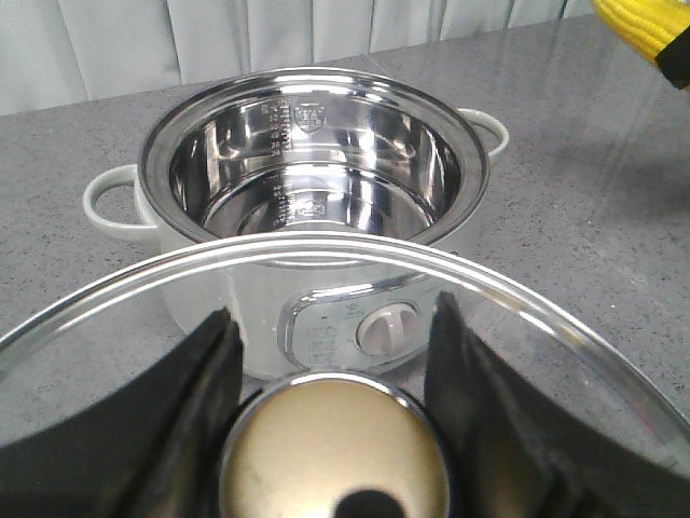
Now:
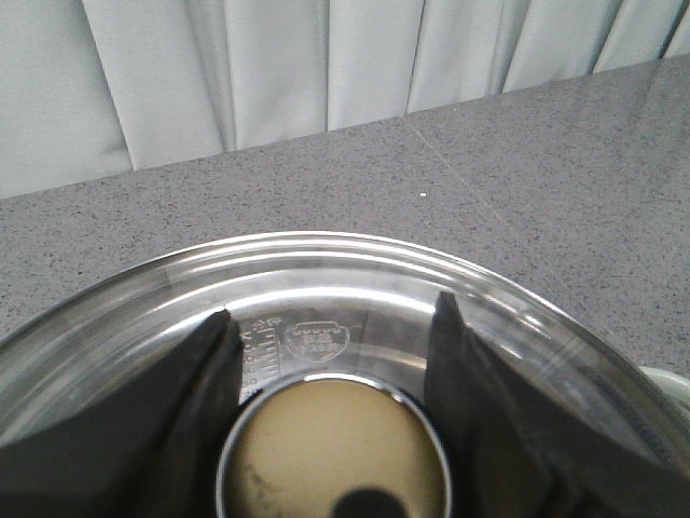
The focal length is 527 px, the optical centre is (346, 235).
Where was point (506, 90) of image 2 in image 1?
[442, 38]
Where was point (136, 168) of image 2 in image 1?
[184, 83]
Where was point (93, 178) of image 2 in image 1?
[156, 89]
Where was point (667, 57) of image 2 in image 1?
[565, 18]
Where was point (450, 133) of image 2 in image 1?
[399, 64]
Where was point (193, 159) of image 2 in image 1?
[221, 79]
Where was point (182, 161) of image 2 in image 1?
[214, 80]
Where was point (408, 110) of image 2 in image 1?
[370, 50]
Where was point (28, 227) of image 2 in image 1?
[119, 114]
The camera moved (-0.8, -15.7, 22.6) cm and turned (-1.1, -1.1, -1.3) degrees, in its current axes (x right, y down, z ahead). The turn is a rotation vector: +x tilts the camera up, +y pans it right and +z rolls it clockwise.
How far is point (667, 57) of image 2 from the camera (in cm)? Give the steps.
Match in image 1: (565, 18)
Lens distortion: small
Without the rotation = (565, 18) rotated by (1.1, 1.1, 1.3) degrees = (584, 9)
Disparity in x = 584 - 667 = -83 px
Pixels from centre = 584 - 346 = 238 px
Depth = (focal length * move right - pixels from centre * move ahead) / disparity = (527 * (-0.8) - 238 * 22.6) / (-83) = (-421.6 - 5378.8) / (-83) = -5800.4 / (-83) = 69.9 cm
